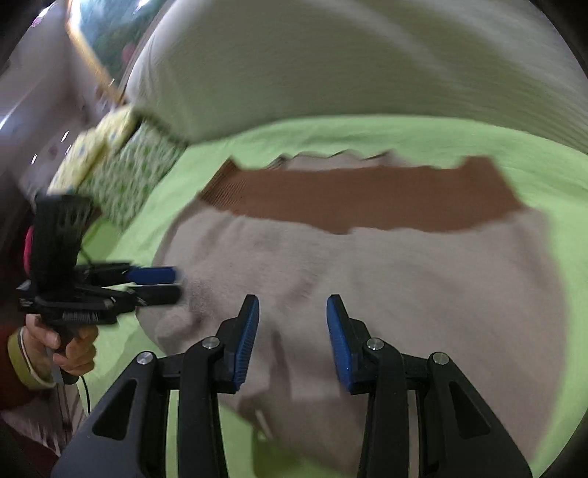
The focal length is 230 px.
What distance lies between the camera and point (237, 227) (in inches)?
9.71

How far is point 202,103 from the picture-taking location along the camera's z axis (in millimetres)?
366

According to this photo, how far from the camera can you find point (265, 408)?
0.125 metres

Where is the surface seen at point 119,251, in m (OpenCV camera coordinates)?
(-0.458, 0.014, 0.469)

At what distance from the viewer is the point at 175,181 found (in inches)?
18.82

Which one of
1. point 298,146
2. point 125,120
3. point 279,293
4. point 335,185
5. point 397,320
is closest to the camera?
point 397,320

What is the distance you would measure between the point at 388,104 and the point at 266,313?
266 millimetres

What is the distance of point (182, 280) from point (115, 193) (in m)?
0.539

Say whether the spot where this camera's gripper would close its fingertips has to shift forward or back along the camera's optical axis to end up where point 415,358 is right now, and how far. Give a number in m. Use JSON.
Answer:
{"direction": "back", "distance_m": 0.058}

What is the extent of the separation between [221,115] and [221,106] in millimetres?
25

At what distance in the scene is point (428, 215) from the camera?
0.530 feet

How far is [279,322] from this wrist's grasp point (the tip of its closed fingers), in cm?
3.6

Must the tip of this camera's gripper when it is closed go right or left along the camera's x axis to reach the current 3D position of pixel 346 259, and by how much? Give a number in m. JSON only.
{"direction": "right", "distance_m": 0.041}

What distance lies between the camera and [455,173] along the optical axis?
164mm

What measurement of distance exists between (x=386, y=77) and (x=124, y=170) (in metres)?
0.694

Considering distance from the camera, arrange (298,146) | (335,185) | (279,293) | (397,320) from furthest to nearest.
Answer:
1. (298,146)
2. (335,185)
3. (279,293)
4. (397,320)

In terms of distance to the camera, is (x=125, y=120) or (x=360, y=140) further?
(x=125, y=120)

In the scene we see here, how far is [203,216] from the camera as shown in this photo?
0.934 feet

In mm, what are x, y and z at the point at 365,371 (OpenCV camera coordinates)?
(25, 43, 66)

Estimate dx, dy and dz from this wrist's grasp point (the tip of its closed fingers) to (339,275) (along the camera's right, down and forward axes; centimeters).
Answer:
(3.4, -1.4, 3.9)

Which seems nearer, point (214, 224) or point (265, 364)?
point (265, 364)

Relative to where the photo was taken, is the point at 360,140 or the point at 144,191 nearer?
the point at 360,140

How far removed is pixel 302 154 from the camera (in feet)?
0.898

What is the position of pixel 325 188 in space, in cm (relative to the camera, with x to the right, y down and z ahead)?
(3.3, -5.9, 22.5)

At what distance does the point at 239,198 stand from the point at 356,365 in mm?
249

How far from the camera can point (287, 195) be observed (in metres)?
0.244

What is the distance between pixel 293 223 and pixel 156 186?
539mm
